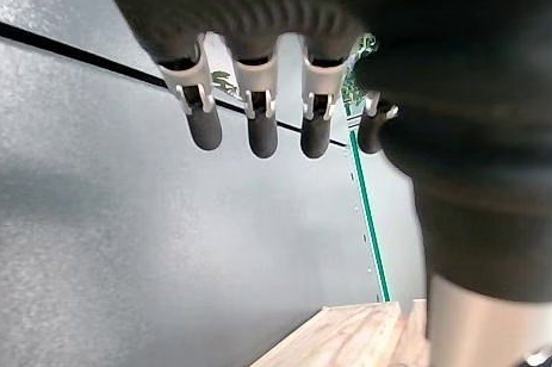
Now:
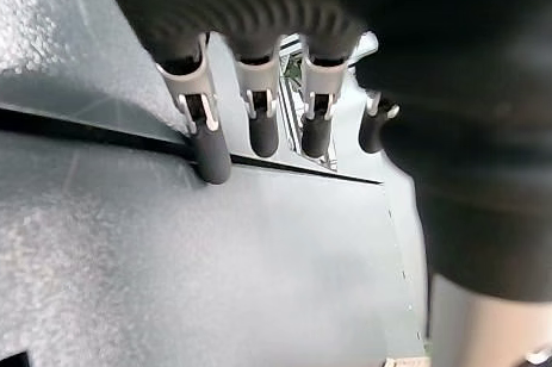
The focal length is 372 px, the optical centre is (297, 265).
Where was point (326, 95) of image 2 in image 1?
on the gripper
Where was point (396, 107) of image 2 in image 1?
on the gripper
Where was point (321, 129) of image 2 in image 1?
on the gripper
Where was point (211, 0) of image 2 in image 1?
on the gripper
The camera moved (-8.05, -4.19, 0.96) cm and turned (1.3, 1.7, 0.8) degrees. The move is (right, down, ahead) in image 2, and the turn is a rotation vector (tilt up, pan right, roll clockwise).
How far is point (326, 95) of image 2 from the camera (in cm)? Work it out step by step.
Match in image 1: it moves with the camera, so can't triangulate
Estimated depth: about 13.9 cm
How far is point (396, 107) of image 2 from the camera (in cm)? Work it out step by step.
Match in image 1: it moves with the camera, so can't triangulate
Estimated depth: about 6.3 cm
